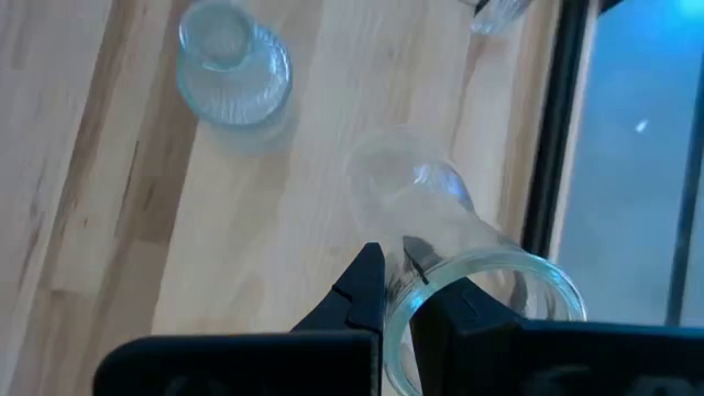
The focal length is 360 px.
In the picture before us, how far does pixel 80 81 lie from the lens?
288 millimetres

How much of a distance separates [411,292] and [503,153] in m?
0.31

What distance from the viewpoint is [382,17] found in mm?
291

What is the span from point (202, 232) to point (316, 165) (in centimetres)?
9.7

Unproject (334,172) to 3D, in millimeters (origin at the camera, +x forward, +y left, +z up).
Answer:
(280, 19, 20)

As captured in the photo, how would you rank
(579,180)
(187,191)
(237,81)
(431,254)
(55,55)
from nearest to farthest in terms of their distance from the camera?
(431,254)
(237,81)
(187,191)
(55,55)
(579,180)

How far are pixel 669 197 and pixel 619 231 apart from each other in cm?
28.1

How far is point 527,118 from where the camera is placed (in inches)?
14.23

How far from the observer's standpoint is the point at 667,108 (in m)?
1.46

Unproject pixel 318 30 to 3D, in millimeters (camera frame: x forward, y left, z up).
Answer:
(281, 32, 133)

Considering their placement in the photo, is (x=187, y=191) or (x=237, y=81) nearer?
(x=237, y=81)

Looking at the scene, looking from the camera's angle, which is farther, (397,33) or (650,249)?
(650,249)

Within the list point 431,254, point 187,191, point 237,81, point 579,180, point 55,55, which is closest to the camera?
point 431,254

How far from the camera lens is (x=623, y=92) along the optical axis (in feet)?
4.66

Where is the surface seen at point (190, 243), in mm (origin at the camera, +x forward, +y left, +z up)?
(258, 122, -33)

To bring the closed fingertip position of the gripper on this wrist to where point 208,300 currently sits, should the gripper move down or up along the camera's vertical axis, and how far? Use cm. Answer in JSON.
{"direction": "down", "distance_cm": 5.6}

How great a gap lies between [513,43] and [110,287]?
0.43m

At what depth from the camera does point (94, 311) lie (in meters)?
0.28

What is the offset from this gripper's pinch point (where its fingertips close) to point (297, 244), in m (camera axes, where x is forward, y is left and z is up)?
(0.164, 0.058, -0.017)

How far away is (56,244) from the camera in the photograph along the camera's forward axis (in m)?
0.28

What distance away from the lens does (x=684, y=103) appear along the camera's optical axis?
1.48m

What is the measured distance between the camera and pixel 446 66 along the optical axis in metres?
0.30

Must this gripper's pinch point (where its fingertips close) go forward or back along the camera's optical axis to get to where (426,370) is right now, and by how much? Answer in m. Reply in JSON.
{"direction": "back", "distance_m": 0.036}

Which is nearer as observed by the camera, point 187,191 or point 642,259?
point 187,191

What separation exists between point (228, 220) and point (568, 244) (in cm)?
141.5

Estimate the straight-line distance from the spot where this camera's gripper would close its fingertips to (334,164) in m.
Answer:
0.18

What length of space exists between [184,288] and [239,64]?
0.18 metres
